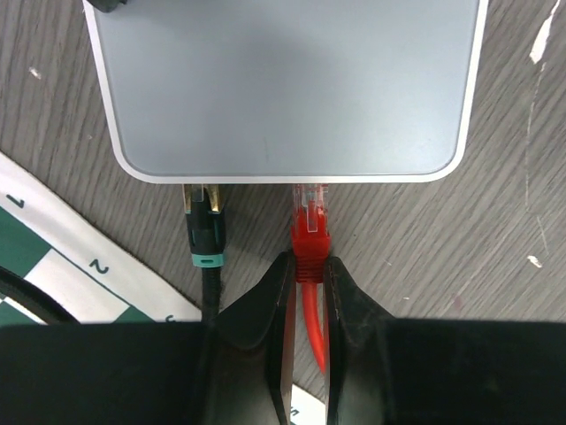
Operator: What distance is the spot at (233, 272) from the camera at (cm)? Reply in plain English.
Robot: Looks like 16 cm.
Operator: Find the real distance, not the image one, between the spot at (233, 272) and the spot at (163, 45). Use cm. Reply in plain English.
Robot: approx 9 cm
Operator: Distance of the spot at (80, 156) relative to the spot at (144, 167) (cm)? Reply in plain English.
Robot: About 4 cm, straight-line.
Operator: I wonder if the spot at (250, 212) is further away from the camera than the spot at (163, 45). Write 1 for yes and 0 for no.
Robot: 1
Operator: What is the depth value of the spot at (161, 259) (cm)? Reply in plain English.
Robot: Roughly 16 cm from the viewpoint.
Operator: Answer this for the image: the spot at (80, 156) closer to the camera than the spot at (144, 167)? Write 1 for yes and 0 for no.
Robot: 0
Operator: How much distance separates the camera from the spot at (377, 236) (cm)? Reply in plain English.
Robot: That's 15 cm.
